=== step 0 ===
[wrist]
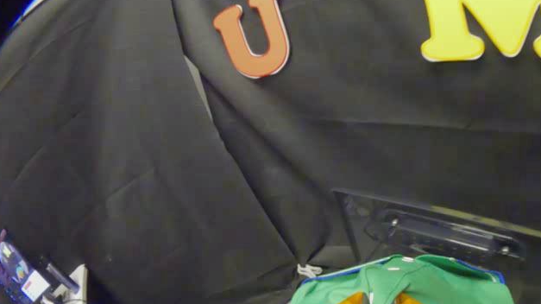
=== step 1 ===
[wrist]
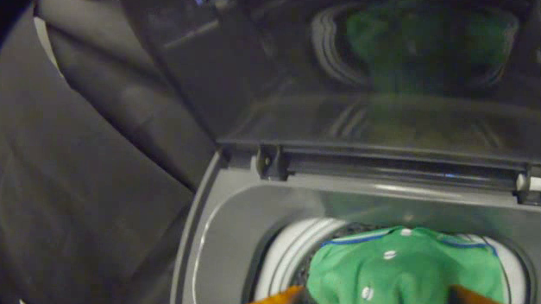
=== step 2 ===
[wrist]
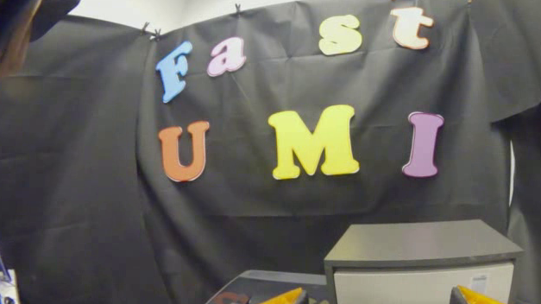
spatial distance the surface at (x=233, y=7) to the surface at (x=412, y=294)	1.797 metres.
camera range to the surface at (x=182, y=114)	1.524 metres.
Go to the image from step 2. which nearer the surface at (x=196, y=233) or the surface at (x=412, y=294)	The surface at (x=412, y=294).
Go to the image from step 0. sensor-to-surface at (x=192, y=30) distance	1.073 metres.
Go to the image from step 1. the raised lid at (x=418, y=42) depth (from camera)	0.140 metres.
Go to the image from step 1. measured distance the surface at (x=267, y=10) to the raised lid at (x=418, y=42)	0.102 metres.
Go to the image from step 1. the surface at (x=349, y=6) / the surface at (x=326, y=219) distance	0.231 metres.
